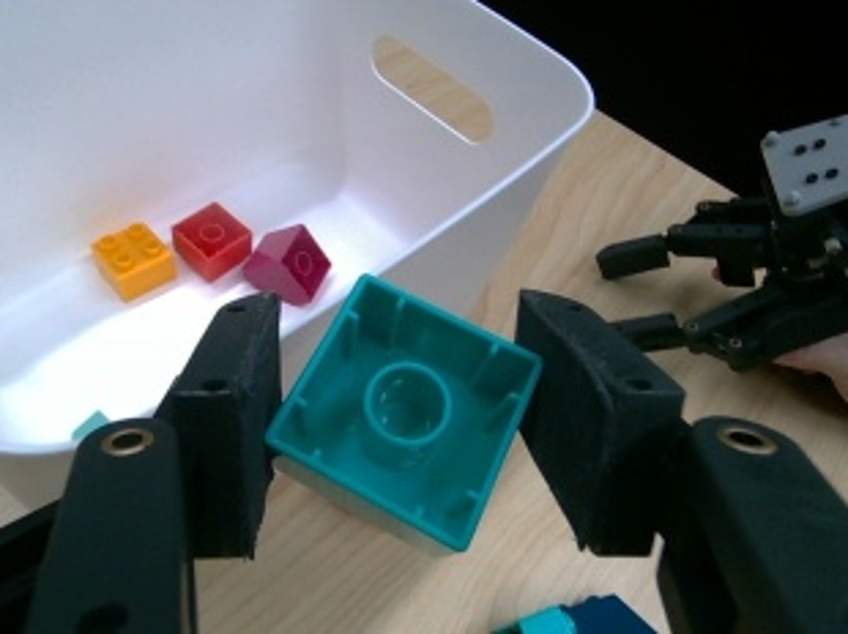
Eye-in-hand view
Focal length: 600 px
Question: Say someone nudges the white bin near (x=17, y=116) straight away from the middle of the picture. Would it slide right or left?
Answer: left

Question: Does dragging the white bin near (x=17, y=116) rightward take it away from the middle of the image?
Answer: no

